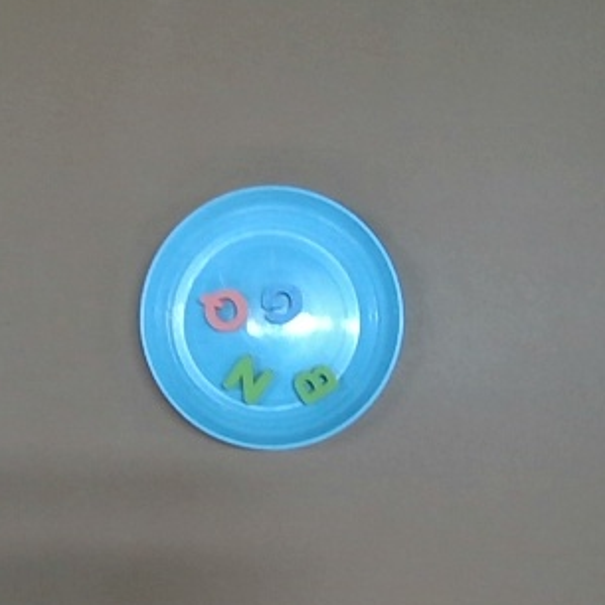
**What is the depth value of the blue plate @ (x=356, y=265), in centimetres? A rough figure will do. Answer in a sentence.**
From the lens, the blue plate @ (x=356, y=265) is about 58 cm away.

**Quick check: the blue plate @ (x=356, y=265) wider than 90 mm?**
Yes

